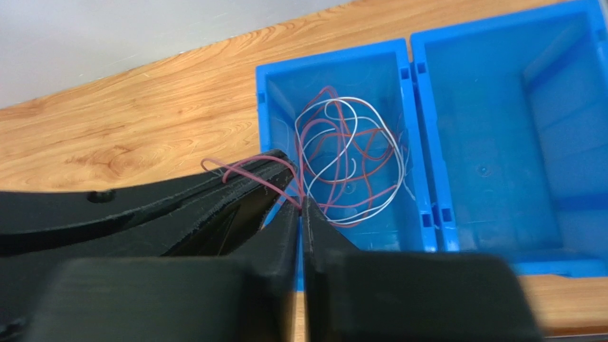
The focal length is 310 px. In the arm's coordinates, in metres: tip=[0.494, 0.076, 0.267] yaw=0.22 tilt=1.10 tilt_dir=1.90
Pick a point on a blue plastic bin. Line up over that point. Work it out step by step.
Blue plastic bin: at (509, 74)
Where the gripper would land: (345, 223)
Error right in the image ≈ 0.202 m
Error up in the image ≈ 0.170 m
Image right, in the arm's axes = (cos(yaw), sin(yaw)) = (cos(0.22), sin(0.22)) = (0.976, 0.218)
Image up, in the arm's axes = (-sin(yaw), cos(yaw)) = (-0.218, 0.976)
Move = error right × image right + error up × image up = 0.202 × (0.976, 0.218) + 0.170 × (-0.218, 0.976) = (0.160, 0.210) m
Target = tip + move = (0.494, 0.076) + (0.160, 0.210) = (0.654, 0.286) m
Distance to move = √(0.160² + 0.210²) = 0.264 m
Lined up to begin with (within 0.02 m)? 0.264 ≥ 0.02, so no
